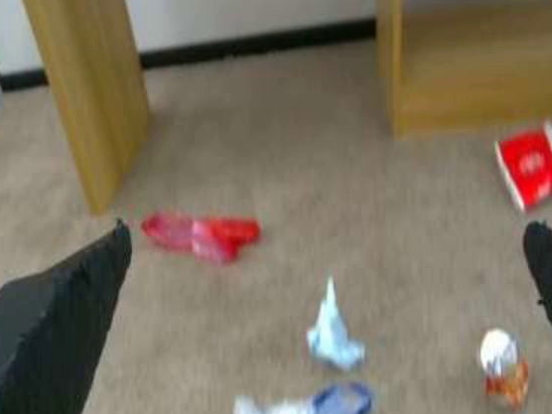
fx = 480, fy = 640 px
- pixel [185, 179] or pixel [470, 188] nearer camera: Pixel [470, 188].
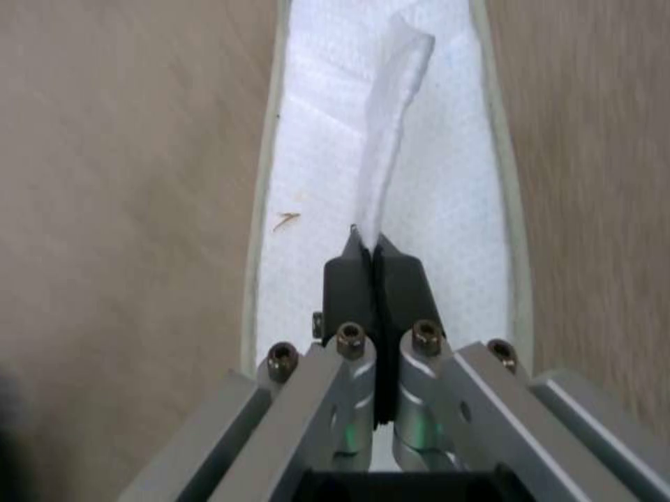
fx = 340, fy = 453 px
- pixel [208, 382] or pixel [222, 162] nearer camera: Pixel [208, 382].
